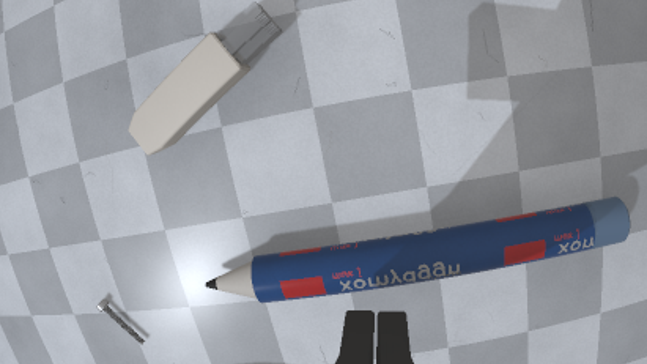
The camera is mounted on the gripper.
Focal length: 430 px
The plug seen at (202, 79) closer than the bolt seen at (118, 320)?
Yes
Find the depth of the surface at (512, 59). (Unit: millimeters)
121
How far into the scene is the surface at (191, 193), counting from the camera in millimeters?
143
What's the spatial distance between the bolt seen at (118, 320) and the surface at (191, 193) in millimeters?
64
Pick the nearer of the surface at (562, 114) and the surface at (243, 260).
surface at (562, 114)
how far away is the marker seen at (428, 254) from the camera in this shot
(Unit: millimeters)
122
Would you say the surface at (318, 282) or the surface at (178, 249) is farther from the camera?
surface at (178, 249)
At what distance from the camera does the surface at (591, 314) appear in millimeters?
135
